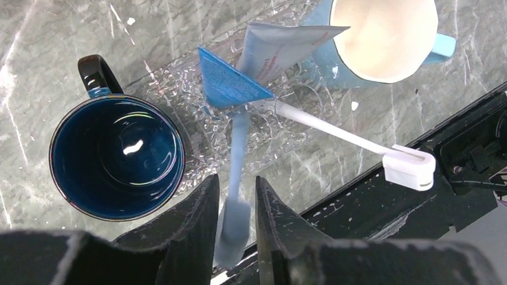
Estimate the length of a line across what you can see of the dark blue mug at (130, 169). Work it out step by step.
Real size ≈ 8.8 cm
Edge pixels: (67, 114), (166, 201)
Size in the image = √((166 − 67)² + (201 − 114)²) = 132 px
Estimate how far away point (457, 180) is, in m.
0.350
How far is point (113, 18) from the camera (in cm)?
27.6
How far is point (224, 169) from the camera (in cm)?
30.8
